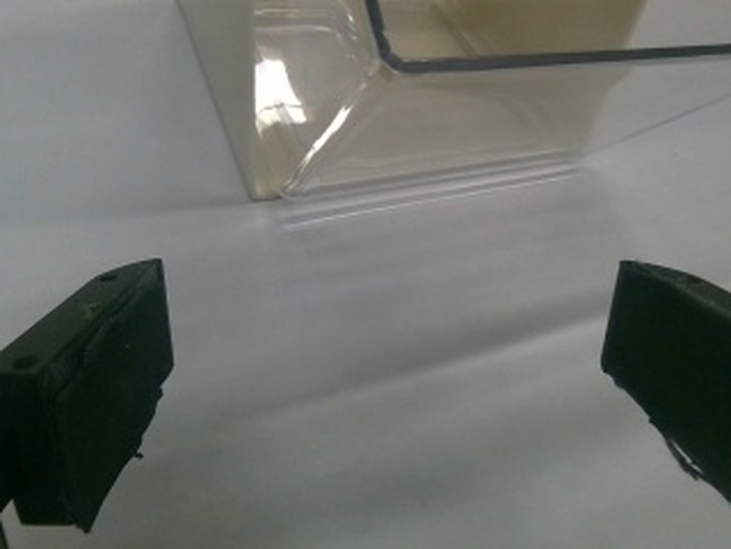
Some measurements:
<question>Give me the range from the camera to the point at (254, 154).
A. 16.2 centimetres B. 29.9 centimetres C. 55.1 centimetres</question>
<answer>A</answer>
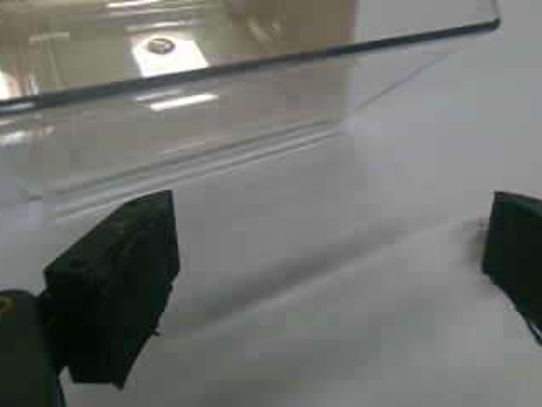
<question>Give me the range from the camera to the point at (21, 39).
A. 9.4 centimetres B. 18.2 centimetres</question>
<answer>B</answer>
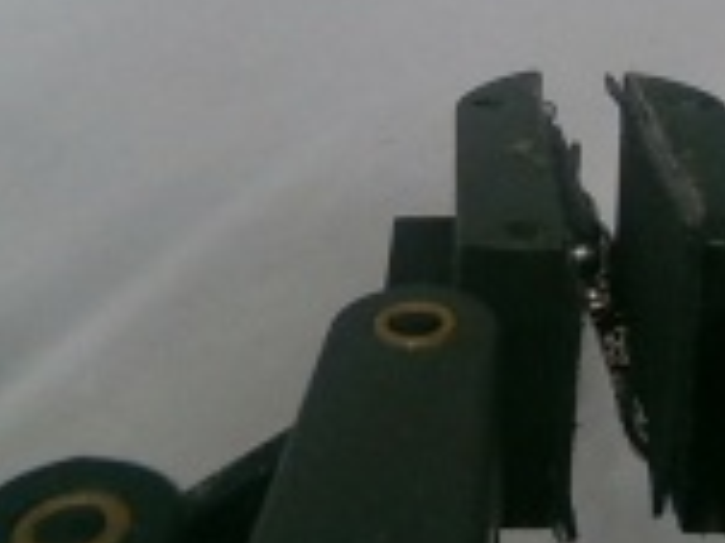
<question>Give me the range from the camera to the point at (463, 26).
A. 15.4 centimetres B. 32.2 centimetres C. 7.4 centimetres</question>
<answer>A</answer>
